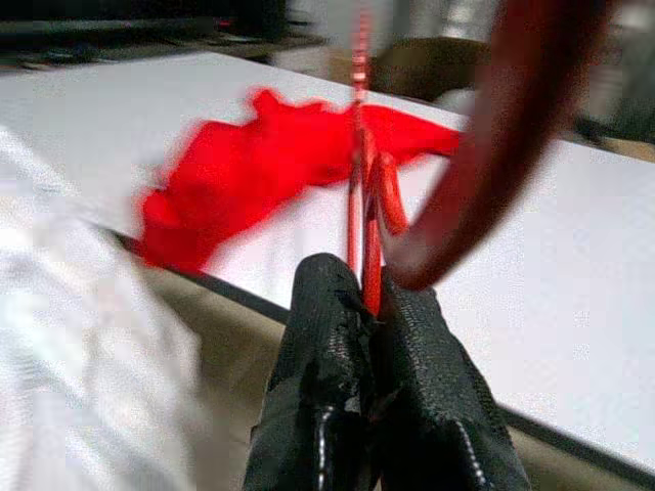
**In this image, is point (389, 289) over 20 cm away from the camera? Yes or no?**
No

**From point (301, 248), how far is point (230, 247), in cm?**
5.4 cm

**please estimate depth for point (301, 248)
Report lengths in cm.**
32.2 cm

